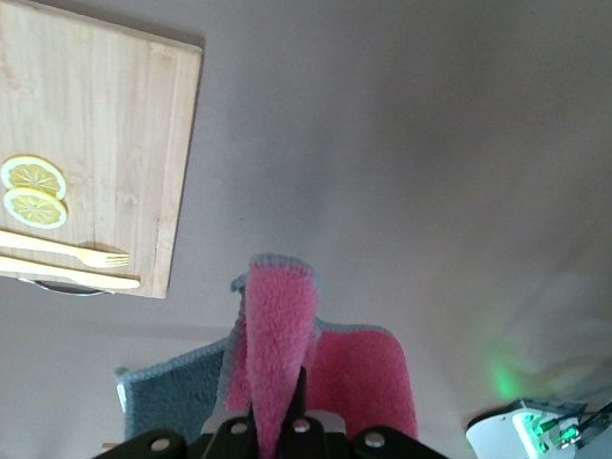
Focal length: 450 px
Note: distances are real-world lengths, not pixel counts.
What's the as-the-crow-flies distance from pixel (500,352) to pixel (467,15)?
56.1 cm
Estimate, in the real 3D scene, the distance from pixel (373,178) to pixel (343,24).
16.6 cm
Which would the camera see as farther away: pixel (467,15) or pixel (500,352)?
pixel (500,352)
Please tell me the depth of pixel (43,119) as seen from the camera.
40.6 cm
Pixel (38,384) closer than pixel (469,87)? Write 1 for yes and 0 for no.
0
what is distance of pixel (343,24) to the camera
37.5 cm
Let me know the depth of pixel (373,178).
48.4 cm
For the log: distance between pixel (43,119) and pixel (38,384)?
53.1 cm
